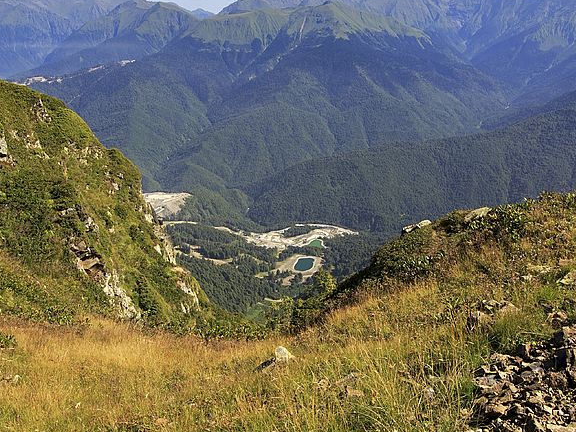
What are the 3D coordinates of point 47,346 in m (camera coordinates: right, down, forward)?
(-6.80, 3.72, 13.40)

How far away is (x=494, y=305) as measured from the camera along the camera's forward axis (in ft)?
24.8

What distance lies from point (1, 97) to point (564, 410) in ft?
195

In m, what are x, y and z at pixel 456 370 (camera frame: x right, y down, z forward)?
(2.21, 2.02, 5.62)

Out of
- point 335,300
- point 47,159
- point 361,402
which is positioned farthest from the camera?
point 47,159

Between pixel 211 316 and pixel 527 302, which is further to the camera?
pixel 211 316

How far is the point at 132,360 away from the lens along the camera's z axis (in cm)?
1185

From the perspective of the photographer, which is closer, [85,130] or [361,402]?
[361,402]

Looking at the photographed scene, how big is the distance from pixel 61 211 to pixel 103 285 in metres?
8.26

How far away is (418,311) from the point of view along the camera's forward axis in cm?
903

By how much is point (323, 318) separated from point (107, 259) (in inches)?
1410

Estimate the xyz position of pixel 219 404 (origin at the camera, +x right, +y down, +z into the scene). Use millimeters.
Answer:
(-1062, 3012, 7256)

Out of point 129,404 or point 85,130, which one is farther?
point 85,130

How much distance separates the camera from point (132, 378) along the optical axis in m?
10.2

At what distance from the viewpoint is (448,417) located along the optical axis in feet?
15.4

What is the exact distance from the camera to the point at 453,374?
5.60 metres

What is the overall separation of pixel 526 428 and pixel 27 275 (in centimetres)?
3382

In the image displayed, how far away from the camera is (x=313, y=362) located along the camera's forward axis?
7717 millimetres

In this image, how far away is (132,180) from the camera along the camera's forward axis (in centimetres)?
6314

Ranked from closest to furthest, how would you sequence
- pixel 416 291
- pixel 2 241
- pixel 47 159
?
1. pixel 416 291
2. pixel 2 241
3. pixel 47 159

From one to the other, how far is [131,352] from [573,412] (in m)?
11.2

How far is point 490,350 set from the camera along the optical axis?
614 cm

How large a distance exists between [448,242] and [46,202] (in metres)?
38.6
